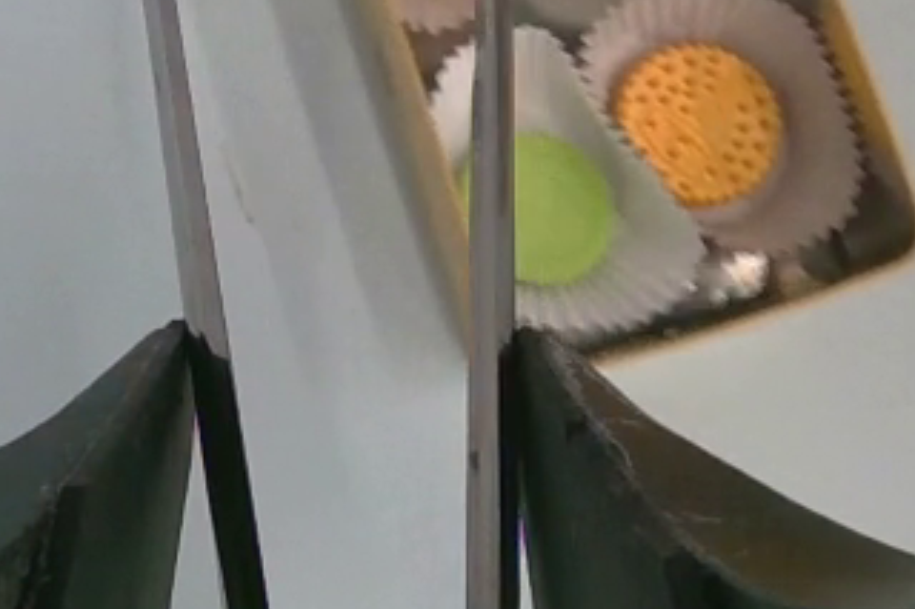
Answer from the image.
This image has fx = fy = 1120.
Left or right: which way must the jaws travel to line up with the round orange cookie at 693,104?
right
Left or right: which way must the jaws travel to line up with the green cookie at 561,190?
right
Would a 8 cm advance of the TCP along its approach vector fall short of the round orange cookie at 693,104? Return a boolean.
True
